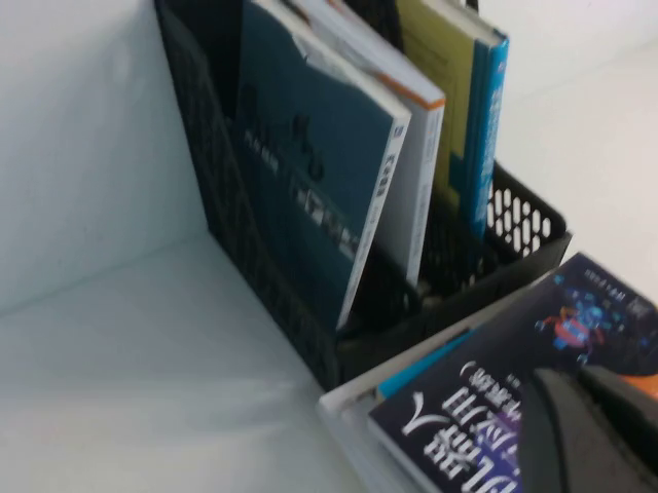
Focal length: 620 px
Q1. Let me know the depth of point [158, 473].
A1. 49.8 cm.

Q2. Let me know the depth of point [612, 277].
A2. 50.2 cm.

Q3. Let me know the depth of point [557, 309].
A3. 47.9 cm.

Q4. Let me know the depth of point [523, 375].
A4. 43.9 cm.

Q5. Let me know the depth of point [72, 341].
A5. 58.1 cm.

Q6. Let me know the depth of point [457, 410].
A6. 42.0 cm.

